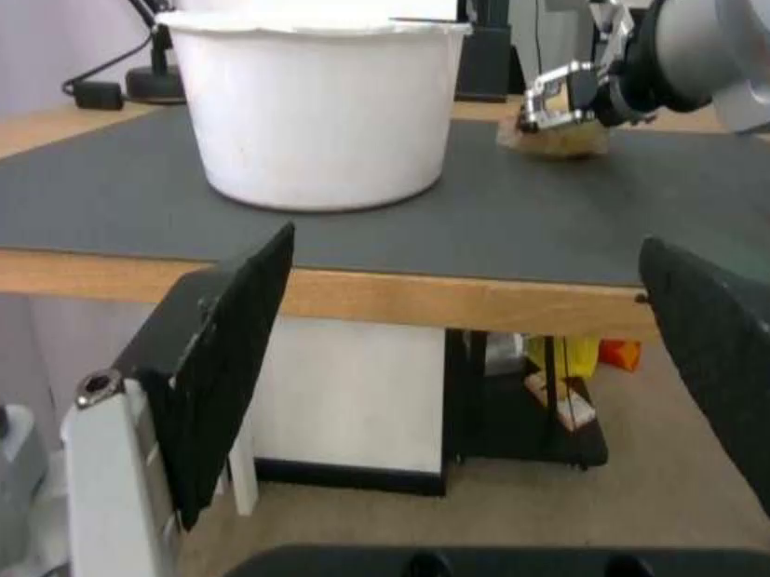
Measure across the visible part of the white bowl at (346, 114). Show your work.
True size ≈ 18.6 cm
Endpoints: (189, 108), (449, 119)
Size in pixels = sqrt((449 - 189)^2 + (119 - 108)^2) = 260 px
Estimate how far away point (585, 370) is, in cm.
150.9
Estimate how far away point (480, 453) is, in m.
1.210
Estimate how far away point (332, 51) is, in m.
0.272
